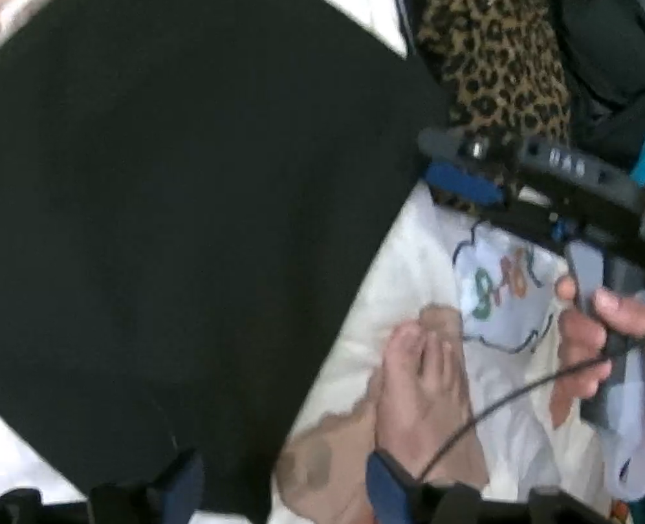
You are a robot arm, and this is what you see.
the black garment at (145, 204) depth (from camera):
239 mm
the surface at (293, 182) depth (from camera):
288 mm
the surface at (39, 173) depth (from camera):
210 mm
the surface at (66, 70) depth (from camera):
224 mm
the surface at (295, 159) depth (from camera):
292 mm
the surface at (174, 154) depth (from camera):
253 mm
